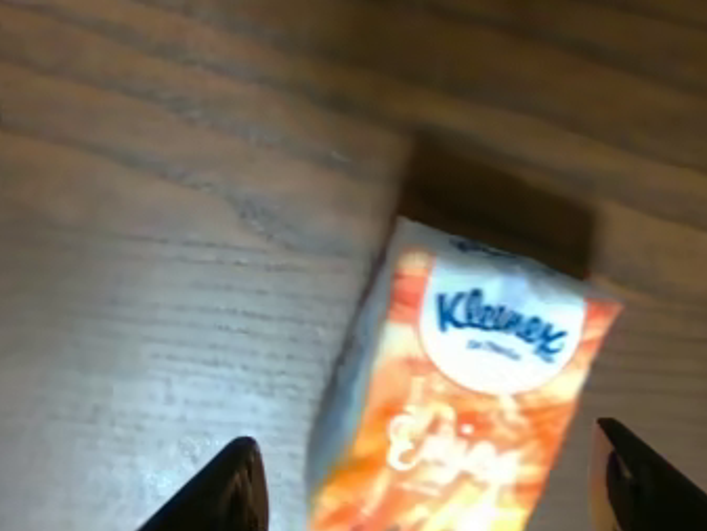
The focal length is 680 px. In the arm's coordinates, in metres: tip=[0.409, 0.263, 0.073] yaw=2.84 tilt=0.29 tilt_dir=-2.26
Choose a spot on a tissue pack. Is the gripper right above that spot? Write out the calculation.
Tissue pack: at (464, 399)
Spot straight below the gripper: (382, 367)
Error right in the image: about 0.017 m
Error up in the image: about -0.007 m
Image right, in the arm's axes = (cos(yaw), sin(yaw)) = (cos(2.84), sin(2.84)) = (-0.955, 0.297)
Image up, in the arm's axes = (-sin(yaw), cos(yaw)) = (-0.297, -0.955)
Move = error right * image right + error up * image up = 0.017 * (-0.955, 0.297) + (-0.007) * (-0.297, -0.955) = (-0.014, 0.012) m
New position = tip + move = (0.409, 0.263) + (-0.014, 0.012) = (0.395, 0.275) m
Length of the move = sqrt((-0.014)^2 + 0.012^2) = 0.018 m
Lined up (within 0.02 m)? 0.018 < 0.02, so yes
